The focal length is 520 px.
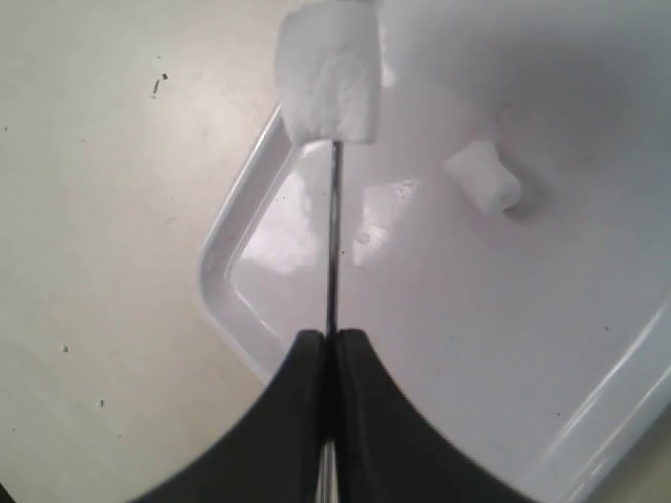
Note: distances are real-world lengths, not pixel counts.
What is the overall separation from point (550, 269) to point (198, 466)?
162 mm

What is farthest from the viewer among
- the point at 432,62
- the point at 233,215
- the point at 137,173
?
the point at 137,173

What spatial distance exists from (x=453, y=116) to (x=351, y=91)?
5.00 inches

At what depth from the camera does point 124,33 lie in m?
0.329

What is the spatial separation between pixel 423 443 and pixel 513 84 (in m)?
0.168

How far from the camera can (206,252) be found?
273 millimetres

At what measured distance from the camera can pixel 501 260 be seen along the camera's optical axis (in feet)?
0.668

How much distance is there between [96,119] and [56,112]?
46 millimetres

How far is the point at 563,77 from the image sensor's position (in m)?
0.196

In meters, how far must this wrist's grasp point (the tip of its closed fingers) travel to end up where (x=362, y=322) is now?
0.114

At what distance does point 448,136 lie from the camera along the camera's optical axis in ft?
0.712

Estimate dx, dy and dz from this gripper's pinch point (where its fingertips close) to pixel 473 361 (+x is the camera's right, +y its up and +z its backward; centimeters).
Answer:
(5.6, -2.0, -8.7)

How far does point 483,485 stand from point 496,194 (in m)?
0.156

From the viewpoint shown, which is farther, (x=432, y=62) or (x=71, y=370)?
(x=71, y=370)

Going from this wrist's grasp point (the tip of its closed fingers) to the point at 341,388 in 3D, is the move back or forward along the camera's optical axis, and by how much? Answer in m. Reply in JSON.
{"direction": "back", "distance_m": 0.026}

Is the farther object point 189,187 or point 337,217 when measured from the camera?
point 189,187

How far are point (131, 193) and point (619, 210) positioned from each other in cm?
26.2

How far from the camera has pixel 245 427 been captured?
0.077m

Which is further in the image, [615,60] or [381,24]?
[381,24]

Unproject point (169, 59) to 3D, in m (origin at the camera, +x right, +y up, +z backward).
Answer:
(-0.097, 0.101, -0.307)

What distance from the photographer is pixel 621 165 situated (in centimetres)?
18.5

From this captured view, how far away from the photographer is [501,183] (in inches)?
8.05

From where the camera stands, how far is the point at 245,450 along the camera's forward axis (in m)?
0.070

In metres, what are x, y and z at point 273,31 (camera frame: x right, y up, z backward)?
(-0.032, 0.103, -0.269)

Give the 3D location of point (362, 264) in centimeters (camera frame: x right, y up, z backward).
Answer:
(1.3, -1.6, -23.4)

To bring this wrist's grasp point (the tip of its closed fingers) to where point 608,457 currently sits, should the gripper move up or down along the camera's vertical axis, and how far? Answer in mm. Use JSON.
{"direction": "down", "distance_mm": 46}

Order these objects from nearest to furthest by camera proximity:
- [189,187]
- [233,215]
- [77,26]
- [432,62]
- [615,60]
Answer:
[615,60], [432,62], [233,215], [189,187], [77,26]
